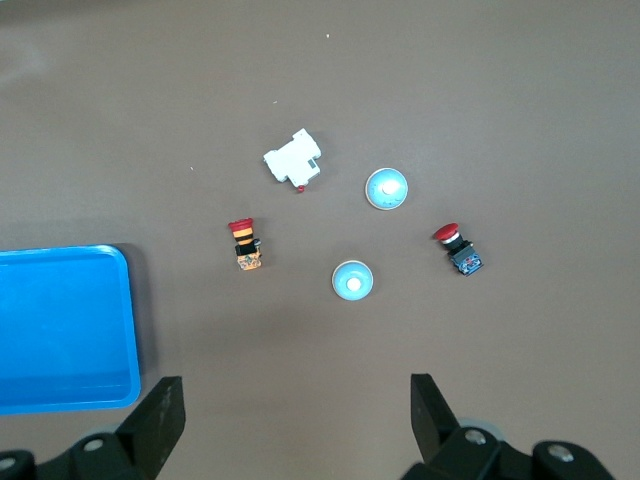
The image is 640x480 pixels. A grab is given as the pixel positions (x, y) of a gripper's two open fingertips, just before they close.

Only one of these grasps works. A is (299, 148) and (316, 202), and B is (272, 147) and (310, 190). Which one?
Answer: B

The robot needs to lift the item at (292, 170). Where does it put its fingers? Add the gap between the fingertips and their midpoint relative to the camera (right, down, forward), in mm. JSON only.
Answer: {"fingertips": [[275, 182], [321, 146]], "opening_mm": 90, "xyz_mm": [-36, -118, 596]}

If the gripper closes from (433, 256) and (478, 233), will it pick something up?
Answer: Yes

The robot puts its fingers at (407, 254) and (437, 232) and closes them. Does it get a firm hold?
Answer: No

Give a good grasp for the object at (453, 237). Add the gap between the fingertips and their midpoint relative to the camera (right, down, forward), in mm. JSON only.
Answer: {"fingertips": [[441, 258], [472, 238]], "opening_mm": 58, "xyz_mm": [210, 11, 601]}

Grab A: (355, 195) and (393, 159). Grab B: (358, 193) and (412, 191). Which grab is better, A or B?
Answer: B

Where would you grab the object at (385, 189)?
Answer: [[376, 164], [392, 213]]

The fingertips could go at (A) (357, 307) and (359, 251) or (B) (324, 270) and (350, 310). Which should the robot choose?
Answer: A

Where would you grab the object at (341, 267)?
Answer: [[337, 260], [367, 298]]

